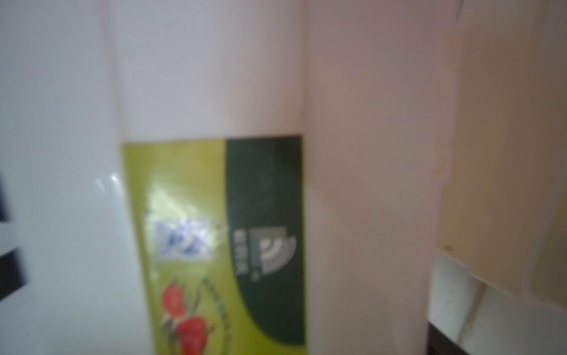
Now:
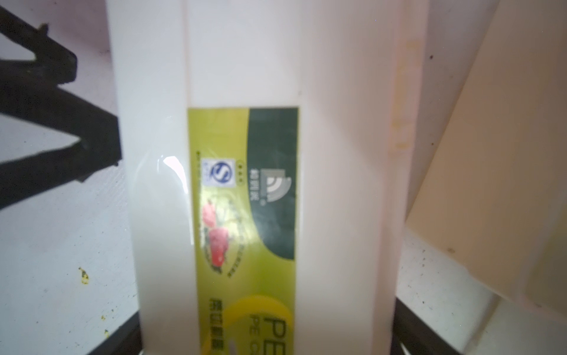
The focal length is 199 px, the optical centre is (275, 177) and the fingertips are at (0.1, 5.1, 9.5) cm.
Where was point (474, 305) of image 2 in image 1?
[465, 290]
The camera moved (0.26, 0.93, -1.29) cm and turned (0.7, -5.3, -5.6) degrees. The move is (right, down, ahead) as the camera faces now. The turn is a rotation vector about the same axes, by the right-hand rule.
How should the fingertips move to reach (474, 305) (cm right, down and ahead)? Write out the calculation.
Match in image 1: (465, 290)
Lens distortion: small
Without the rotation = (465, 290) rotated by (-0.7, 5.3, 5.6) degrees = (492, 326)
Disparity in y = 326 − 305 = 21 px
Pixels from centre = 326 − 177 = 149 px
Depth = (focal length × move down − pixels from centre × move ahead) ÷ disparity = (199 × 0.93 − 149 × (-1.29)) ÷ 21 = (185.07 − (-192.21)) ÷ 21 = 377.28 ÷ 21 = 18.0 cm
Right of the camera ≈ 18.1 cm
Down from the camera ≈ 10.8 cm
From the fingertips = (right, down, depth) − fingertips = (18.1, 10.8, 18.0) − (0.1, 5.1, 9.5) = (18.0, 5.7, 8.5) cm
Between the fingers? no
